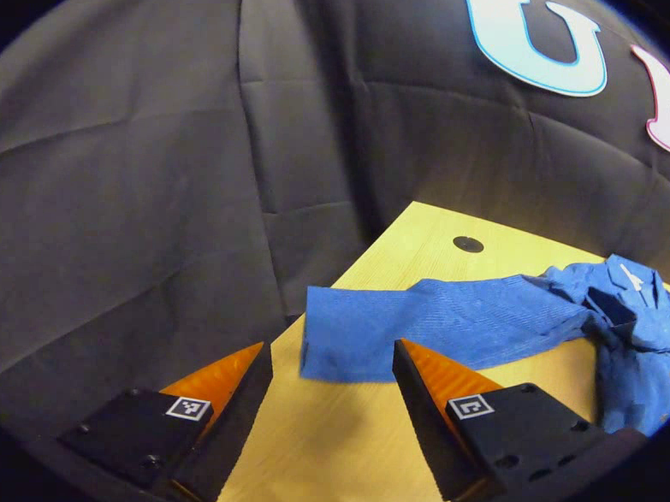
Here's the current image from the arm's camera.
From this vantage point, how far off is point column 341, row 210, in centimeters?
About 70.4 cm from the camera.

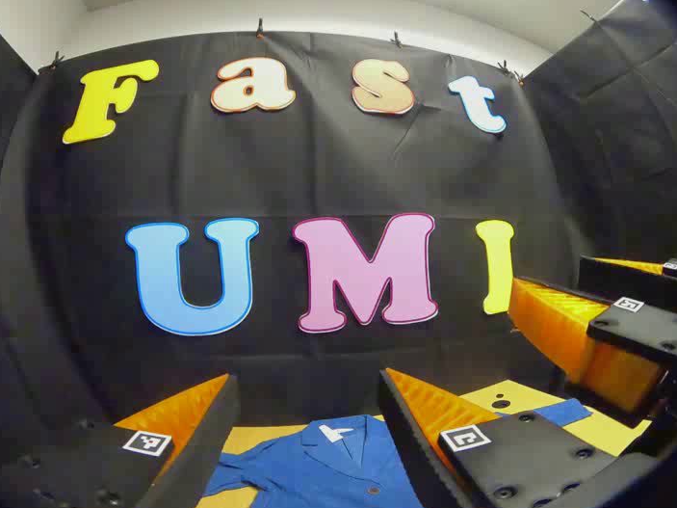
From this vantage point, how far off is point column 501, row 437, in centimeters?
About 6.5 cm from the camera.

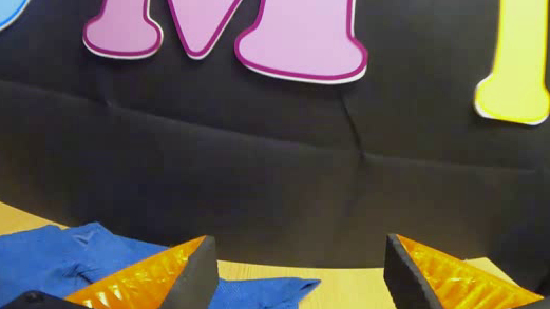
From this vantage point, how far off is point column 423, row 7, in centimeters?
About 34.2 cm from the camera.

